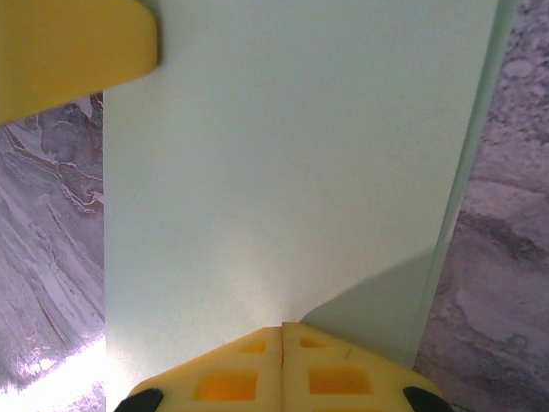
- distance camera to the spot at pixel (302, 244): 0.09 m.
- distance camera to the spot at pixel (179, 201): 0.11 m.
- farther one between the spot at pixel (513, 212) and the spot at pixel (162, 329): The spot at pixel (162, 329).
- the spot at pixel (163, 130) depth value: 0.10 m.
- dist the spot at pixel (302, 244) to the spot at pixel (162, 329): 0.07 m.
- the spot at pixel (307, 392) range from camera: 0.06 m.
- the spot at pixel (368, 283) camera depth: 0.08 m.
